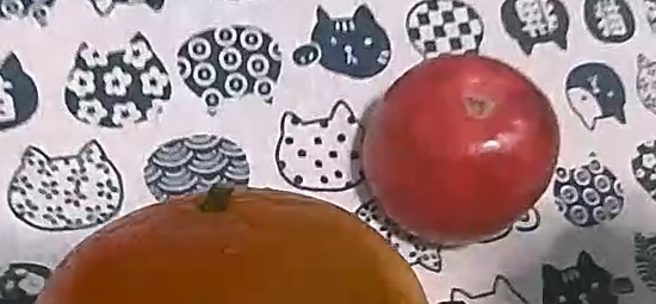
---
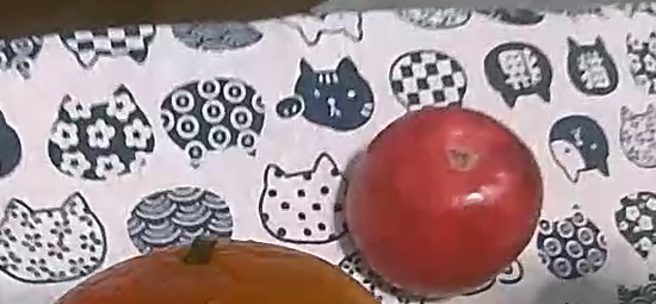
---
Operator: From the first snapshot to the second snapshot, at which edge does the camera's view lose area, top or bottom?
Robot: Bottom.
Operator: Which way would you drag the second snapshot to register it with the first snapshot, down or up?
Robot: Up.
